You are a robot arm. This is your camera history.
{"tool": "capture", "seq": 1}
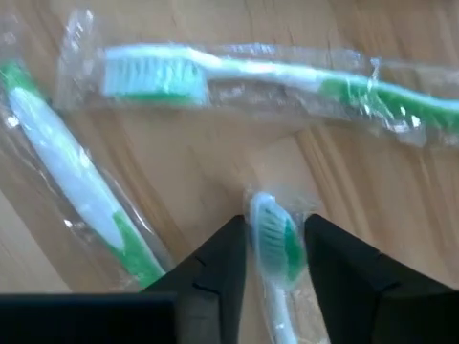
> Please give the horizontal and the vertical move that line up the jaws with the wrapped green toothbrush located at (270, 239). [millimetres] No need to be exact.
Left: 4 mm, down: 1 mm.
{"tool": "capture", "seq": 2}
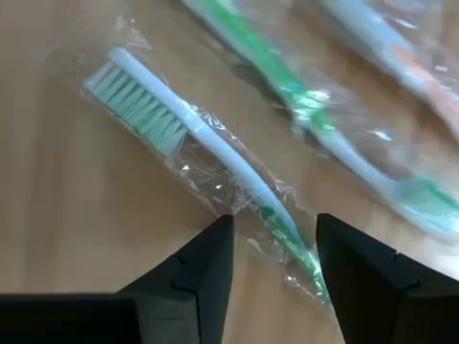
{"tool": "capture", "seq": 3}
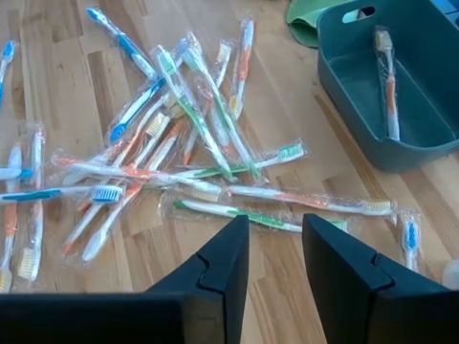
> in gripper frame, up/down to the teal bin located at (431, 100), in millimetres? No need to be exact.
Up: 4 mm.
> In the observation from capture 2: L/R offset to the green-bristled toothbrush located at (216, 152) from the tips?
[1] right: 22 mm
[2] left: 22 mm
[2] left: 22 mm
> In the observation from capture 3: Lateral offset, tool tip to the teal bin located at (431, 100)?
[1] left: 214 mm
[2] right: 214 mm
[2] right: 214 mm
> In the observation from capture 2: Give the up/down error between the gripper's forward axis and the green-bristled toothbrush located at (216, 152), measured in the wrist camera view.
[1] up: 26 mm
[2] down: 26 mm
[1] up: 26 mm
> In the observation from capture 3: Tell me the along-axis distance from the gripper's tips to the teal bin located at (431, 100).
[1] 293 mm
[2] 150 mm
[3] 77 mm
[1] 293 mm
